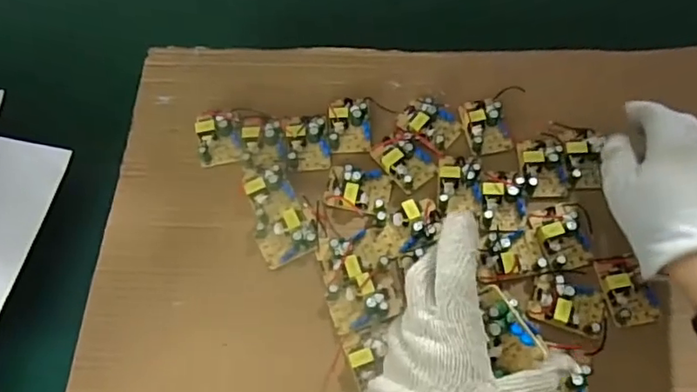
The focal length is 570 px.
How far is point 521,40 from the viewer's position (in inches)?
34.60

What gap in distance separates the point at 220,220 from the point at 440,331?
21.0cm

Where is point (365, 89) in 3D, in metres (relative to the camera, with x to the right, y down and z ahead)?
(0.015, -0.094, 0.501)

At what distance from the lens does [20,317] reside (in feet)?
1.71

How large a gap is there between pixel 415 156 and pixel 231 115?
15.9 cm

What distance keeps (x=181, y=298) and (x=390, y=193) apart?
0.592 ft

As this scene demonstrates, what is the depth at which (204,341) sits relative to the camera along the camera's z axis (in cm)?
42.4

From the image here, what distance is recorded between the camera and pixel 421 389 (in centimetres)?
31.7

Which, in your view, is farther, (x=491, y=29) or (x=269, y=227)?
(x=491, y=29)

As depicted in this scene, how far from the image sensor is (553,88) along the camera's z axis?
0.48 meters

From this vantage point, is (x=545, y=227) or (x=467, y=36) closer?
(x=545, y=227)

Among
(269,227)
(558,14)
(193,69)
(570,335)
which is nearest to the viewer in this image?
(570,335)

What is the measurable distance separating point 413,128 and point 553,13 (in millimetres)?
494

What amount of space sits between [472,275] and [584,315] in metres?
0.14

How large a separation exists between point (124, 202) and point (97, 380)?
133mm

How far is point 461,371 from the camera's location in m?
0.31

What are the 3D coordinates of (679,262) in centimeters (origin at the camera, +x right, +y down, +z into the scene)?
(20.0, 4.1, 34.1)

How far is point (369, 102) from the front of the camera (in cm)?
48.9

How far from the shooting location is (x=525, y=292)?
0.42m

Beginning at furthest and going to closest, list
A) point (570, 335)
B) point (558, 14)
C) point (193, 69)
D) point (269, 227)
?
point (558, 14) → point (193, 69) → point (269, 227) → point (570, 335)

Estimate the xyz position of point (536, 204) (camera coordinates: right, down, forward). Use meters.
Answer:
(0.150, 0.007, 0.451)

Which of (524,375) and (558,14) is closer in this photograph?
(524,375)

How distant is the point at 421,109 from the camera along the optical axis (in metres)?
0.48
